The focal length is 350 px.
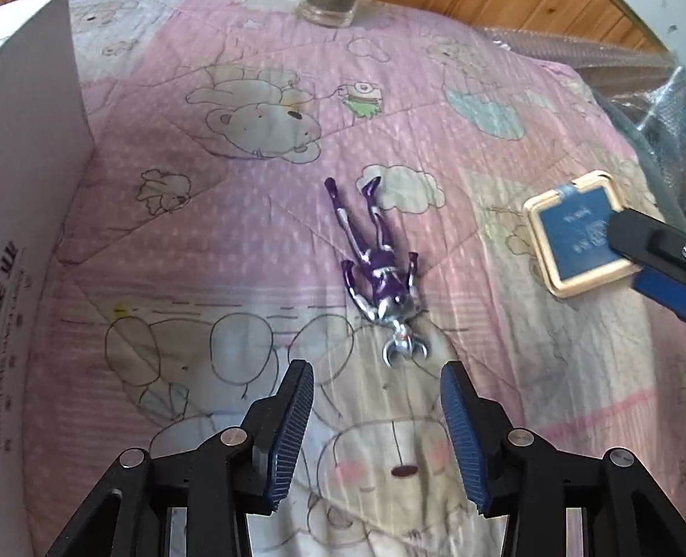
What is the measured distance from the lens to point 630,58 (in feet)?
1.431

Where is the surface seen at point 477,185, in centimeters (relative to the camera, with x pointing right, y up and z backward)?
(11.0, 7.7, -27.1)

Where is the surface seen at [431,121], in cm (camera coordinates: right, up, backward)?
(7.8, 14.2, -29.1)

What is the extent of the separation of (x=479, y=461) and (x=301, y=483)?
0.362 ft

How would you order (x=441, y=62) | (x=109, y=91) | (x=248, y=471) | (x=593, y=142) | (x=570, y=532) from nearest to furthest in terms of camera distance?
(x=248, y=471)
(x=570, y=532)
(x=109, y=91)
(x=441, y=62)
(x=593, y=142)

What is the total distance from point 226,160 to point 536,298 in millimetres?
241

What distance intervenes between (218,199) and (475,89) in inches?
12.71

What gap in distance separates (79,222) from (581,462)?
252 millimetres

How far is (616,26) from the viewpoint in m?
0.390

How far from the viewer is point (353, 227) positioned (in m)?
0.210

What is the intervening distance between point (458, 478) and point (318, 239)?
161 mm

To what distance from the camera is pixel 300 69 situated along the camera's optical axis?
275mm

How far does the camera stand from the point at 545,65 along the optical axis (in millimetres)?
492

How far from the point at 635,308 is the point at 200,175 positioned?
413mm

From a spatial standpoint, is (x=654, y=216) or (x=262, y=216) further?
(x=654, y=216)

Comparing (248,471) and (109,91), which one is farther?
(109,91)

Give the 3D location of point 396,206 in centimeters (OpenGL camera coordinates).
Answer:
(3.6, 4.9, -23.5)

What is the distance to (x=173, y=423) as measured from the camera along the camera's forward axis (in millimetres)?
144

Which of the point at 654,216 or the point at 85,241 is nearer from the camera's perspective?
the point at 85,241

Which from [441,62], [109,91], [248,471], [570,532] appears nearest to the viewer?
[248,471]

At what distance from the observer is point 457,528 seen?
0.153m

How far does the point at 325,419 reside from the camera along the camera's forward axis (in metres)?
0.165

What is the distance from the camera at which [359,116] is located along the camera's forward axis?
26.7 cm
